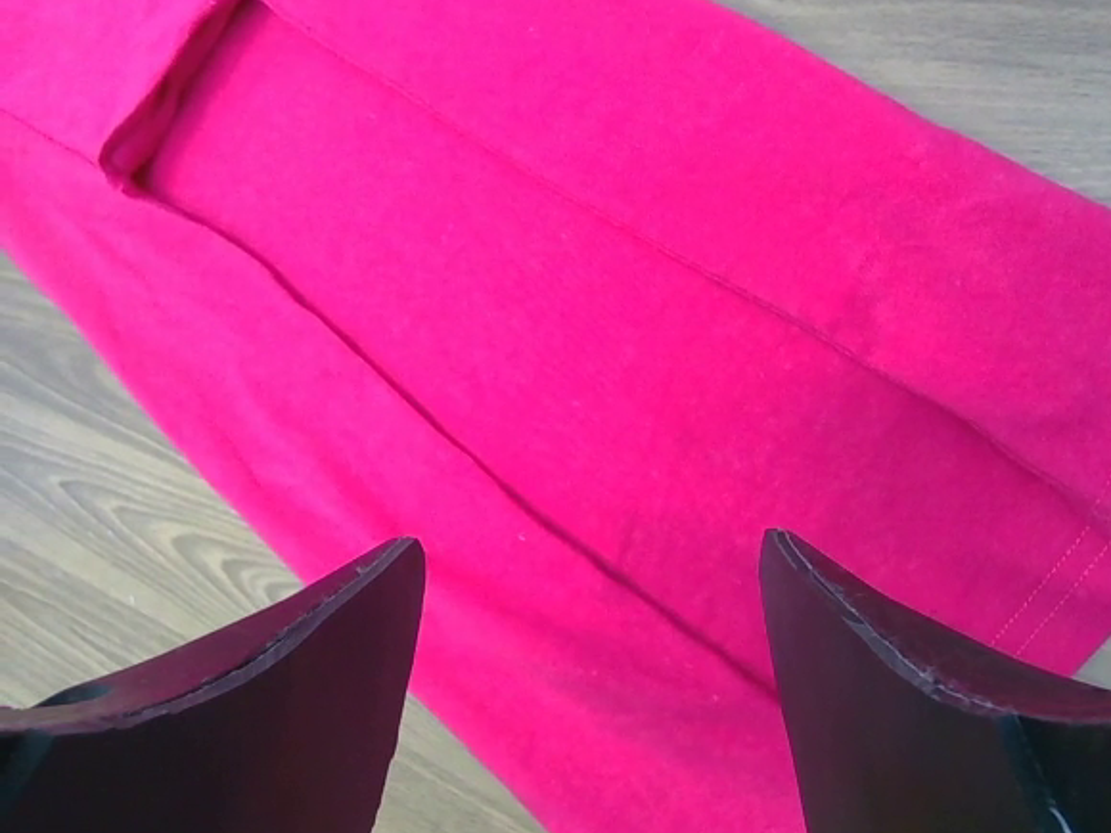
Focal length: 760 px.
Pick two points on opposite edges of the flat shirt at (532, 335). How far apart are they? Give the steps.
Actual size ≈ 28.7 cm
Endpoints: (293, 568), (816, 60)
Size in the image = √((816 - 293)² + (568 - 60)²) = 729 px
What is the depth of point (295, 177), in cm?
32.4
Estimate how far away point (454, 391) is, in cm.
28.8
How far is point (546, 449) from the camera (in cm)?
27.4
